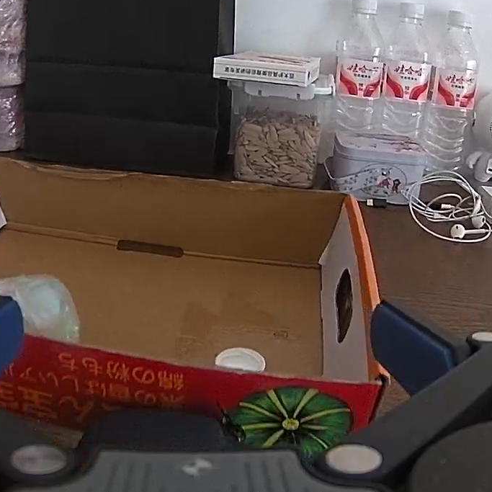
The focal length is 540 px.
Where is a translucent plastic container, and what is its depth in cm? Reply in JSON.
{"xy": [283, 119], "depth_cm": 60.6}
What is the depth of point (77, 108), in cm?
66.1
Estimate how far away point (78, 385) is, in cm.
23.7
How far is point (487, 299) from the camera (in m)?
0.396
